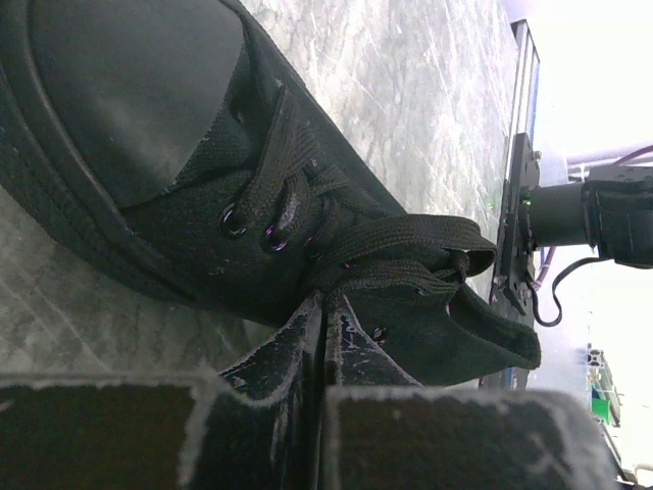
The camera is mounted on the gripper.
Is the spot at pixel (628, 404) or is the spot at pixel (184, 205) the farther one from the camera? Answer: The spot at pixel (628, 404).
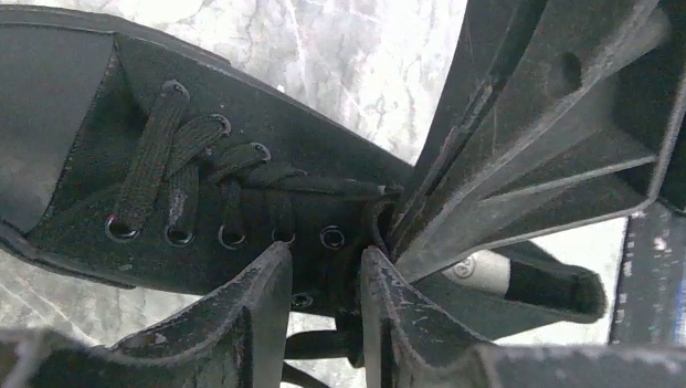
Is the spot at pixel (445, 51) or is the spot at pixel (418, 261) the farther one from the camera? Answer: The spot at pixel (445, 51).
